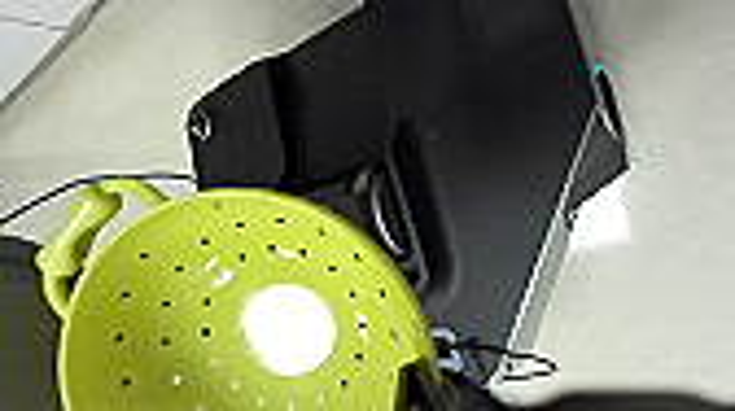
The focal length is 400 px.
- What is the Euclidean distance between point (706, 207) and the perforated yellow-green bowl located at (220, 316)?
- 74.0 centimeters
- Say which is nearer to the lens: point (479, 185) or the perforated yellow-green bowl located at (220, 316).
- the perforated yellow-green bowl located at (220, 316)
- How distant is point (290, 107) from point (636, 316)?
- 68.6 centimeters
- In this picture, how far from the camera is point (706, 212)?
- 61.0 centimeters
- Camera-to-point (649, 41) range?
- 60.6 centimeters
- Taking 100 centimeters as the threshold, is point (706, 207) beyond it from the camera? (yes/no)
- no
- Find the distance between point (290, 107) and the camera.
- 65.8 centimeters
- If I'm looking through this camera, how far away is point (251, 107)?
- 65.9 centimeters
